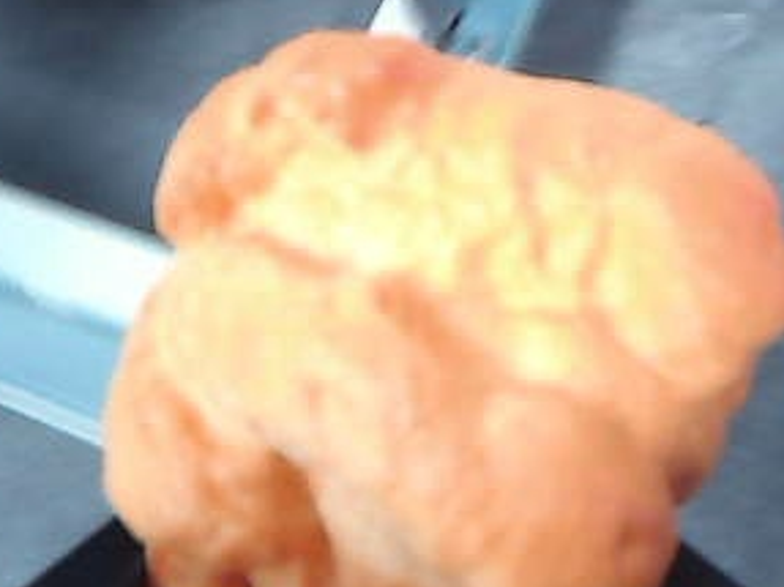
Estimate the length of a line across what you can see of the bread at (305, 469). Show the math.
Actual size ~ 4.4 cm
Edge pixels: (106, 424), (673, 554)
Size in the image = sqrt((673 - 106)**2 + (554 - 424)**2) = 582 px
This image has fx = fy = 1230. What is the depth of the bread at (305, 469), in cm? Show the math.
Distance from the camera = focal length * actual size / size in the image = 1230 * 4.4 / 582 = 9.3 cm
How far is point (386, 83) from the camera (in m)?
0.099
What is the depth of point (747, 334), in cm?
9.1
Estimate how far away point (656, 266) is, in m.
0.090
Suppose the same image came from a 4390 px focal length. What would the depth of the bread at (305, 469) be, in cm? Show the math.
Distance from the camera = focal length * actual size / size in the image = 4390 * 4.4 / 582 = 33.2 cm
